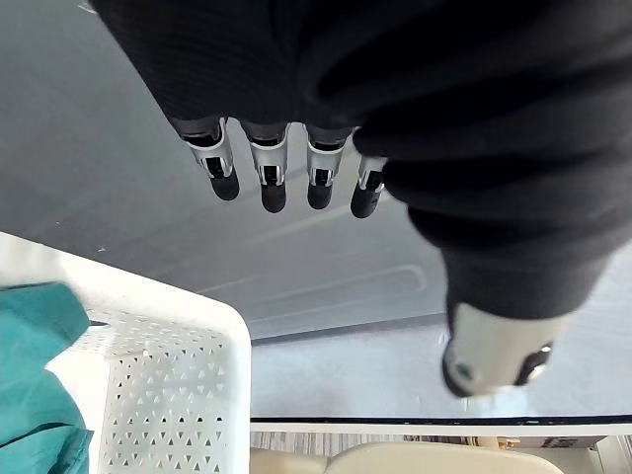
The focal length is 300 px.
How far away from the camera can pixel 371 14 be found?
3.3 cm

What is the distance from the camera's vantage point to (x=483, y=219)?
0.138 feet

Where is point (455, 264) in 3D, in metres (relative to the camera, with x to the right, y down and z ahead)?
(0.023, 0.003, 0.052)

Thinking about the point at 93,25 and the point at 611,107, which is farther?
the point at 93,25

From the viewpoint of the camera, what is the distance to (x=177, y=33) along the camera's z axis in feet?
0.13

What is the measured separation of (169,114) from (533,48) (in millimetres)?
64

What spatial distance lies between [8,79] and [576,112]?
176mm

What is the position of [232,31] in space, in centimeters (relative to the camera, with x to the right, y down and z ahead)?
(-1.2, -2.7, 3.8)

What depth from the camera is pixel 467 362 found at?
0.07 m

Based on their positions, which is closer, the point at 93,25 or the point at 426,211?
the point at 426,211

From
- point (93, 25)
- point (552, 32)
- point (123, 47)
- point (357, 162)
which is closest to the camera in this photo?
point (552, 32)

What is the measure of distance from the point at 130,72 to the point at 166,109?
76mm

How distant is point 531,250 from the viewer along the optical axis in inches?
1.61

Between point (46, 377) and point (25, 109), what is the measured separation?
108 millimetres

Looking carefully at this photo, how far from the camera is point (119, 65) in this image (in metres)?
0.11

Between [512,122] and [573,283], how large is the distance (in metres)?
0.03

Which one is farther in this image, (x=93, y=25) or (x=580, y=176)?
(x=93, y=25)

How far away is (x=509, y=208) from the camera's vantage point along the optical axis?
39mm

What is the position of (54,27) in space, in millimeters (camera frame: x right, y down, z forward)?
(-91, -73, 98)

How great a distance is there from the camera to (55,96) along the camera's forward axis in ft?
0.39

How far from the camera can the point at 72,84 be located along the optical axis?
0.376ft

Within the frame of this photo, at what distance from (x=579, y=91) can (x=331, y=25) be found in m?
0.03

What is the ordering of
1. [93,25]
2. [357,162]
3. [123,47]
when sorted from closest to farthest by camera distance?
1. [123,47]
2. [93,25]
3. [357,162]
